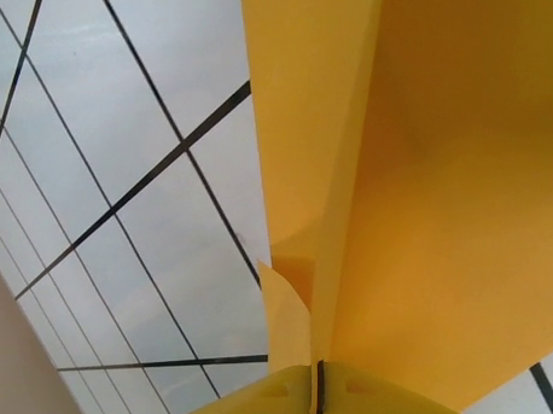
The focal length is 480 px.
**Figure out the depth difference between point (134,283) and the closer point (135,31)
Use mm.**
109

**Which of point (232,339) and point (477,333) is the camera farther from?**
point (232,339)

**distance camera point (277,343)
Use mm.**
208

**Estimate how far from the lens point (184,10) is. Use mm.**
164

